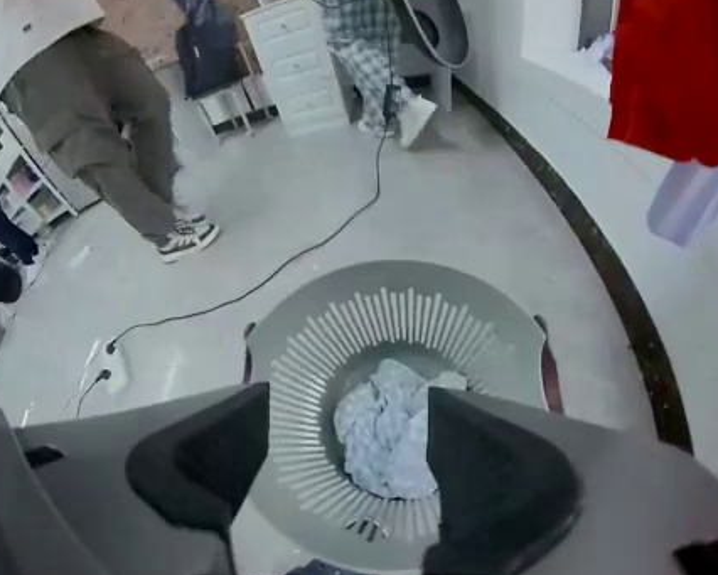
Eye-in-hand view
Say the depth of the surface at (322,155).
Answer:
114.0 cm
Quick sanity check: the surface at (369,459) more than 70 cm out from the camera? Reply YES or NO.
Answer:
NO
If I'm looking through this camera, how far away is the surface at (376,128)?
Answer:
115.2 cm
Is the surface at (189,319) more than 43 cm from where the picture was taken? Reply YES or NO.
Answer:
YES
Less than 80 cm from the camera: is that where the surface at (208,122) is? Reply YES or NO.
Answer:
NO
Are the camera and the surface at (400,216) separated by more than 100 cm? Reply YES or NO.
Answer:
NO
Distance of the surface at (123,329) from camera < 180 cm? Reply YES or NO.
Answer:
YES
